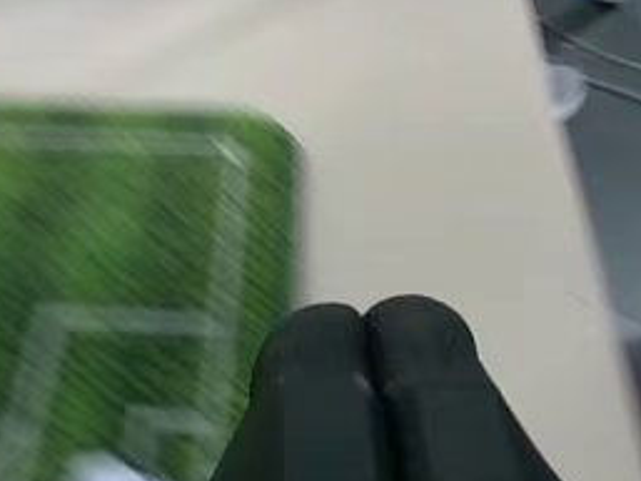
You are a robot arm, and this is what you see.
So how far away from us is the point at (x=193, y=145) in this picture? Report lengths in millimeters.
about 203 millimeters

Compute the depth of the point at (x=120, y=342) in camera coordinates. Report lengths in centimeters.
about 16.3 centimeters

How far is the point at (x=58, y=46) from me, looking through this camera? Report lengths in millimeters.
about 235 millimeters

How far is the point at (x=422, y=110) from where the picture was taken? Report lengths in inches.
about 8.4 inches

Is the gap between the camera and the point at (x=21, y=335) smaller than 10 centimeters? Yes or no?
no

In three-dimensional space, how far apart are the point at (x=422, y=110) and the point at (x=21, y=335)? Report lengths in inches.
about 3.8 inches

